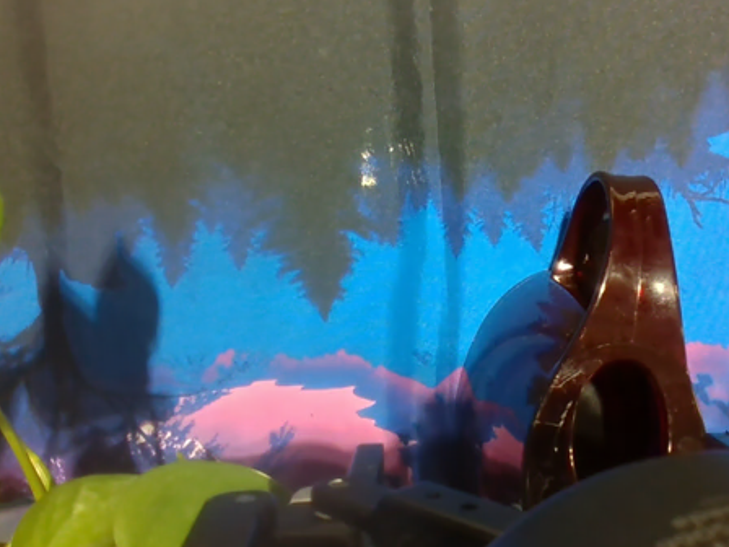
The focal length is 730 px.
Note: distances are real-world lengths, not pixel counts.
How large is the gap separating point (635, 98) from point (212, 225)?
25.4 centimetres

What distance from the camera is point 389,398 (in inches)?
16.81

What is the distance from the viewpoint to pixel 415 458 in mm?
426

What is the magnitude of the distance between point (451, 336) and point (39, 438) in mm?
246

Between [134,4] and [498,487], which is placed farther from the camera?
[134,4]

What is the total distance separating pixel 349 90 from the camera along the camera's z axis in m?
0.423

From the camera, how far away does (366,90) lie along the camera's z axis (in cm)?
42.2

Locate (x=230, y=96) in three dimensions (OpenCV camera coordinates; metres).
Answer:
(-0.077, -0.101, 0.429)

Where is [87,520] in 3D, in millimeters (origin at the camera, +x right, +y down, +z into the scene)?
(-98, 87, 269)

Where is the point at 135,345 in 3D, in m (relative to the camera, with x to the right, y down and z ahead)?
(-0.132, 0.042, 0.438)

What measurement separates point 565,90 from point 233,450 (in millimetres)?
282

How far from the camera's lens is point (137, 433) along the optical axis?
1.440 feet

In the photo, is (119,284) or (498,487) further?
(119,284)

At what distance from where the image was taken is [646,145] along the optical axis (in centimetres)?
41.2

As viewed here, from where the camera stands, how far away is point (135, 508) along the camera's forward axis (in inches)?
8.90

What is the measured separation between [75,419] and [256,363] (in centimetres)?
11.0

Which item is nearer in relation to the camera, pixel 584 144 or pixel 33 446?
pixel 584 144

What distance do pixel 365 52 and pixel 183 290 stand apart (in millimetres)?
173

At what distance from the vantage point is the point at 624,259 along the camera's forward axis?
295 millimetres

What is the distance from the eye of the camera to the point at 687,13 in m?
0.408

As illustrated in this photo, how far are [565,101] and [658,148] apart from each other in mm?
60
